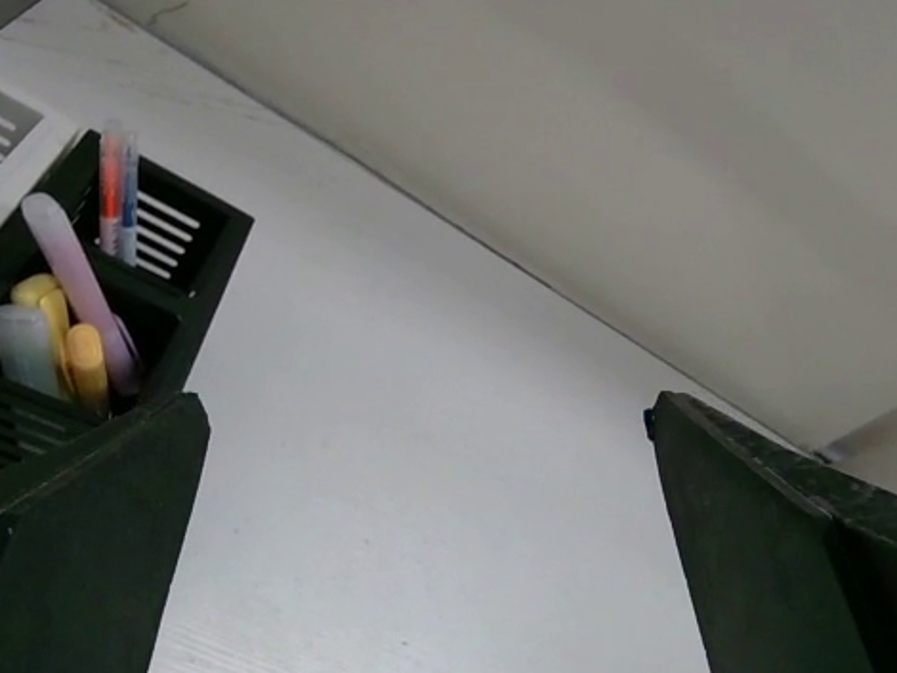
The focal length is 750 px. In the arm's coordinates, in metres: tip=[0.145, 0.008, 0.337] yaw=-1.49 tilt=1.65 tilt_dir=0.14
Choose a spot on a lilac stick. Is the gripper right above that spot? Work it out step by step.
Lilac stick: pixel (79, 279)
Spot straight below the gripper: below the picture
Gap right in the picture ~ -0.075 m
Gap up in the picture ~ 0.171 m
Picture right, in the arm's axes = (cos(yaw), sin(yaw)) = (cos(-1.49), sin(-1.49)) = (0.081, -0.997)
Picture up, in the arm's axes = (-sin(yaw), cos(yaw)) = (0.997, 0.081)
Move = gap right * picture right + gap up * picture up = -0.075 * (0.081, -0.997) + 0.171 * (0.997, 0.081) = (0.164, 0.089) m
Target = tip + move = (0.145, 0.008) + (0.164, 0.089) = (0.309, 0.097) m
Length of the move = sqrt(0.164**2 + 0.089**2) = 0.187 m
Lined up (within 0.02 m)? 0.187 >= 0.02, so no
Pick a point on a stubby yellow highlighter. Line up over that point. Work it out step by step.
Stubby yellow highlighter: pixel (42, 300)
Spot straight below the gripper: below the picture
Gap right in the picture ~ -0.085 m
Gap up in the picture ~ 0.161 m
Picture right, in the arm's axes = (cos(yaw), sin(yaw)) = (cos(-1.49), sin(-1.49)) = (0.081, -0.997)
Picture up, in the arm's axes = (-sin(yaw), cos(yaw)) = (0.997, 0.081)
Move = gap right * picture right + gap up * picture up = -0.085 * (0.081, -0.997) + 0.161 * (0.997, 0.081) = (0.154, 0.098) m
Target = tip + move = (0.145, 0.008) + (0.154, 0.098) = (0.299, 0.106) m
Length of the move = sqrt(0.154**2 + 0.098**2) = 0.183 m
Lined up before the move (within 0.02 m)? 0.183 >= 0.02, so no
